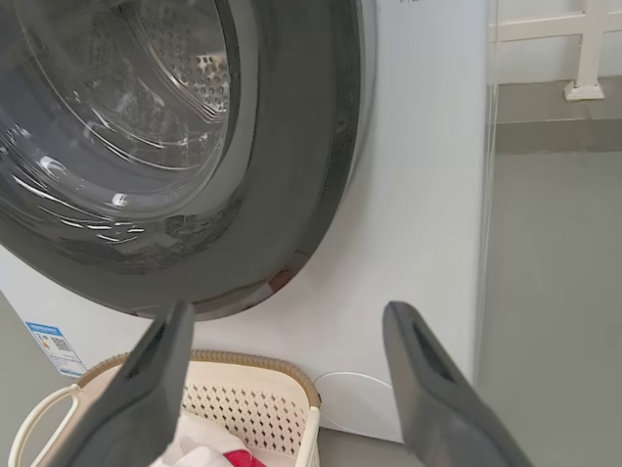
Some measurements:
quick check: the basket at pixel 244,366 or pixel 529,45 closer to cam?
Answer: The basket at pixel 244,366
How far is pixel 399,82 from where the picture was taken, in centimetres?
Answer: 32 cm
Is pixel 386,138 or is pixel 214,356 the farther one from the camera?
Answer: Pixel 214,356
Estimate the distance between the camera and pixel 383,87. I need it in centimetres.
Answer: 33 cm
